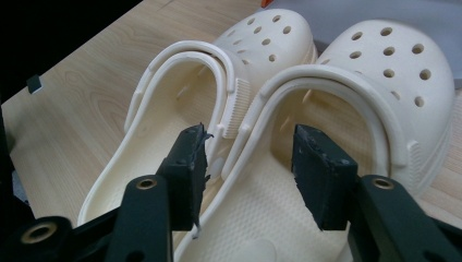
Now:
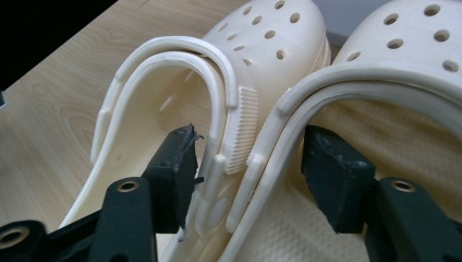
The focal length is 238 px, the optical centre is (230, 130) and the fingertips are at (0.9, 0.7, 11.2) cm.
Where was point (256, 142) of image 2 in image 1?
[245, 116]
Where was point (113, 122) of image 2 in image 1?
[144, 101]
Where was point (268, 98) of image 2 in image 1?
[256, 87]
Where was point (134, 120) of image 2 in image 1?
[158, 101]
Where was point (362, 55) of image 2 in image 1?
[330, 61]
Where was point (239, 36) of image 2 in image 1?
[242, 42]
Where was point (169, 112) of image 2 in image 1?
[183, 99]
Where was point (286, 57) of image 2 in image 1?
[276, 60]
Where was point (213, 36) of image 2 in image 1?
[222, 40]
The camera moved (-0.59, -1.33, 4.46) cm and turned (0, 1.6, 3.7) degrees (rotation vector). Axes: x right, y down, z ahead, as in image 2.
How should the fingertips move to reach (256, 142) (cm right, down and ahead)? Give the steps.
Same point in image 1: (245, 116)
Lens distortion: small
Corrected for the turn = (245, 116) rotated by (0, -1.6, -3.7) degrees = (237, 115)
Shift in y = 115 - 142 = -27 px
Pixels from centre = 115 - 130 = -15 px
Depth = (focal length * move down - pixels from centre * move ahead) / shift = (238 * (-1.33) - (-15) * 4.46) / (-27) = (-316.54 - (-66.9)) / (-27) = -249.64 / (-27) = 9.2 cm
Right of the camera = (x - centre x) * depth / focal length = (256 - 230) * 9.2 / 238 = 1.0 cm
Down from the camera = (y - centre y) * depth / focal length = (142 - 130) * 9.2 / 238 = 0.5 cm
Offset = (right, down, depth) - fingertips = (1.0, 0.5, 9.2) - (0.9, 0.7, 11.2) = (0.1, -0.2, -2.0) cm
Between the fingers? yes
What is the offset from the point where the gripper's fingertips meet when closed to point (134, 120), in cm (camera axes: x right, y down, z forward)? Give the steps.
Same point in image 1: (158, 101)
Lens distortion: small
Corrected for the turn = (158, 101) rotated by (0, -1.6, -3.7) degrees = (149, 106)
Shift in x = 149 - 134 = 15 px
Pixels from centre = 149 - 230 = -81 px
Depth = (focal length * move right - pixels from centre * move ahead) / shift = (238 * (-0.59) - (-81) * 4.46) / 15 = (-140.42 - (-361.26)) / 15 = 220.84 / 15 = 14.7 cm
Right of the camera = (x - centre x) * depth / focal length = (134 - 230) * 14.7 / 238 = -5.9 cm
Down from the camera = (y - centre y) * depth / focal length = (120 - 130) * 14.7 / 238 = -0.6 cm
Offset = (right, down, depth) - fingertips = (-5.9, -0.6, 14.7) - (0.9, 0.7, 11.2) = (-6.8, -1.3, 3.5) cm
Between the fingers? no
